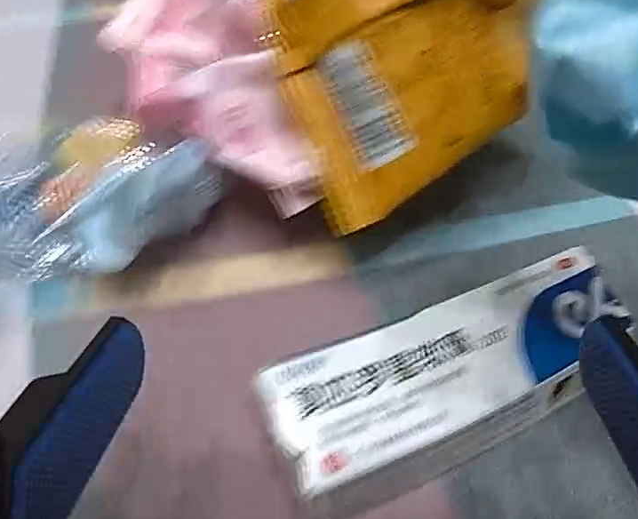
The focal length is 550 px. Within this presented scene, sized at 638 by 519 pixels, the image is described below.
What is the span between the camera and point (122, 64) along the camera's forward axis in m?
0.265

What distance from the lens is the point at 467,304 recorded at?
0.175 metres

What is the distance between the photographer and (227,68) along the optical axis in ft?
0.614

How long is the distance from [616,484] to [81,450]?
0.167m

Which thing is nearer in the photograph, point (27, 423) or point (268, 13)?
point (27, 423)

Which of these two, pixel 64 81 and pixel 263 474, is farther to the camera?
pixel 64 81

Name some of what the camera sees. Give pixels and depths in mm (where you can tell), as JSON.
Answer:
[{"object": "pink crumpled wrapper", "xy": [212, 70], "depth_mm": 185}, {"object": "yellow snack bag", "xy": [408, 52], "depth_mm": 166}, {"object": "clear blue plastic wrapper", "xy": [61, 203]}]

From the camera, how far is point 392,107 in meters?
0.170

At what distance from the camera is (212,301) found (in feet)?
0.622

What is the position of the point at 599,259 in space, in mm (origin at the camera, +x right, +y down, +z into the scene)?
(125, 3, 223)

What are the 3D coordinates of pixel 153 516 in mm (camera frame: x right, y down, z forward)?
(-49, 76, 142)

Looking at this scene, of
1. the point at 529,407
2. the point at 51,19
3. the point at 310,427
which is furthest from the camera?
the point at 51,19

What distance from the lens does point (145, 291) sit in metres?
0.189

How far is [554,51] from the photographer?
0.298ft

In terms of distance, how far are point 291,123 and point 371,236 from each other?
0.186 feet

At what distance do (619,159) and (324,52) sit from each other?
0.322ft

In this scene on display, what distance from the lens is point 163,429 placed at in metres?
0.160

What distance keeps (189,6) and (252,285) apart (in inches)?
4.55
